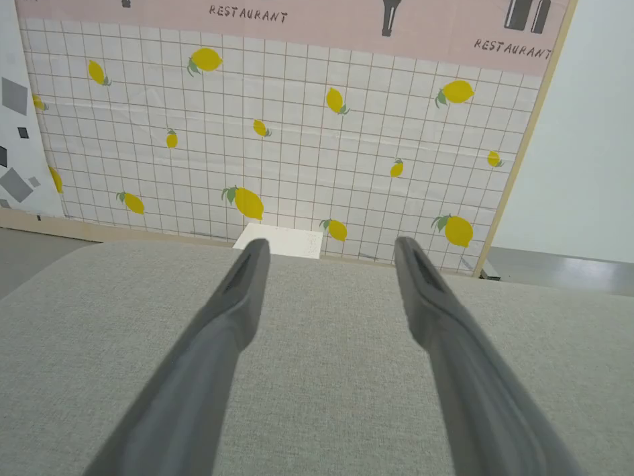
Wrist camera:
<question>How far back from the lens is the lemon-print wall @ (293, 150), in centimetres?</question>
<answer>81.8</answer>
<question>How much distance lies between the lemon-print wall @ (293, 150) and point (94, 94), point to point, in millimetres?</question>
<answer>506</answer>
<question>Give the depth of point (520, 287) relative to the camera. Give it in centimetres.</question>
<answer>41.0</answer>
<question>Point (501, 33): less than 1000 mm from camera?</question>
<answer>yes</answer>
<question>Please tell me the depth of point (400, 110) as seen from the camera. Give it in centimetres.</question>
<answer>75.4</answer>
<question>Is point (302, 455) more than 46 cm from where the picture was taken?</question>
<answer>no</answer>
